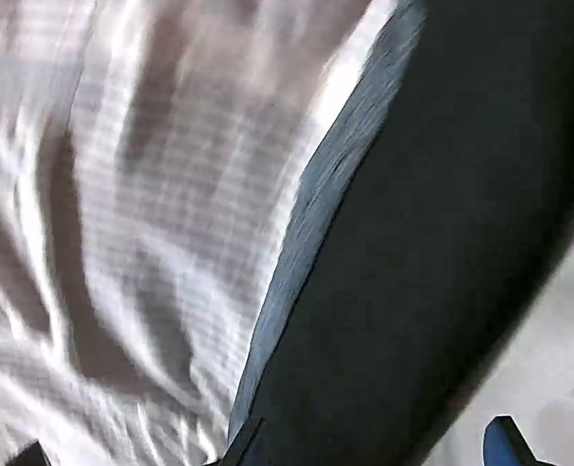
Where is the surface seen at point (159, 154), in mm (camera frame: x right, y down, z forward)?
(-99, -63, 315)

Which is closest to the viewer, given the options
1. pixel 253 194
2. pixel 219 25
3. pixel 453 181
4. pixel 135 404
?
pixel 453 181

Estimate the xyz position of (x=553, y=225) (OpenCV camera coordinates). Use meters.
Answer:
(0.088, -0.006, 0.123)

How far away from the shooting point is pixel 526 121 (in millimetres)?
117

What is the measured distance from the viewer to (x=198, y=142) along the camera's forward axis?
12.34 inches

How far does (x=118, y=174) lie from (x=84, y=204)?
1.75 inches

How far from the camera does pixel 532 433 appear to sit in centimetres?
11.3

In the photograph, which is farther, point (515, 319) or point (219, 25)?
point (219, 25)

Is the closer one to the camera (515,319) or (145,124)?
(515,319)

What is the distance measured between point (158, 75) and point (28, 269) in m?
0.231

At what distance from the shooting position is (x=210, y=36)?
10.76 inches

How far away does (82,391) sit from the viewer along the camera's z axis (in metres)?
0.493

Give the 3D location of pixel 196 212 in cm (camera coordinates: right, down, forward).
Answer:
(-7.3, -1.9, 33.9)

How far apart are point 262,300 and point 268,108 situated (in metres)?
0.155

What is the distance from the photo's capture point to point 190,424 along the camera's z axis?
1.544ft

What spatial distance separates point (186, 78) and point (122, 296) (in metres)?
0.208

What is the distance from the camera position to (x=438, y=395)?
15.3 centimetres

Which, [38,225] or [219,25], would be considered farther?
[38,225]

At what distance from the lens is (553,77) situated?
0.110 metres

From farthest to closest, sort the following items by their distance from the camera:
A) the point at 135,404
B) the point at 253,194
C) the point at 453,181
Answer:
1. the point at 135,404
2. the point at 253,194
3. the point at 453,181

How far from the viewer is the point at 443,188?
0.133m

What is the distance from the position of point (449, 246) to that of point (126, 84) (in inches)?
10.12

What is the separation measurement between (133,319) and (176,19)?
0.889ft
